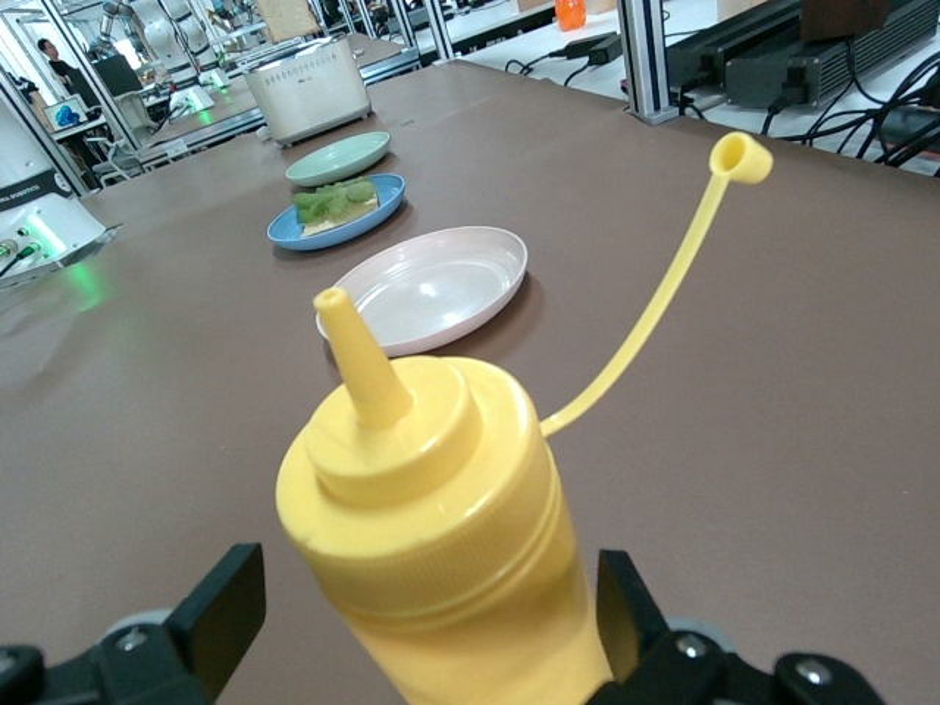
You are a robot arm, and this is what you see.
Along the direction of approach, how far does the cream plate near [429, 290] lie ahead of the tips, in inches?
Looks like 14.9 in.
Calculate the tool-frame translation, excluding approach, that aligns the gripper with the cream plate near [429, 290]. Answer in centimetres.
The in-plane displacement from the gripper axis to the cream plate near [429, 290] amounts to 2.7 cm left and 7.7 cm up.
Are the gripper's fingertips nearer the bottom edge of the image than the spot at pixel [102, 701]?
No.
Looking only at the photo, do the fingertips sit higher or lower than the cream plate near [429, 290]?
The fingertips are lower in the photo.
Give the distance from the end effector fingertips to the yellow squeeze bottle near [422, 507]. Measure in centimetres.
About 6.9 cm from the yellow squeeze bottle near [422, 507].
